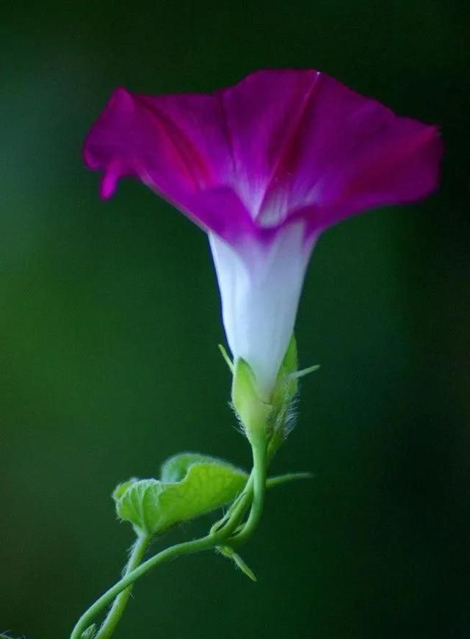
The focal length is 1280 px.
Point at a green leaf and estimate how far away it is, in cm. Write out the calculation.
Position in the image: (178, 492)
Endpoints: (117, 513), (244, 471)
Apparent size = sqrt((244 - 117)**2 + (513 - 471)**2) = 134 px
True size ~ 2.1 cm
Distance from the camera = focal length * true size / apparent size = 1280 * 2.1 / 134 = 20.1 cm
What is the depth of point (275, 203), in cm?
20.9
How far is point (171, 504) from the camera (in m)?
0.201
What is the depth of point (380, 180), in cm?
20.5
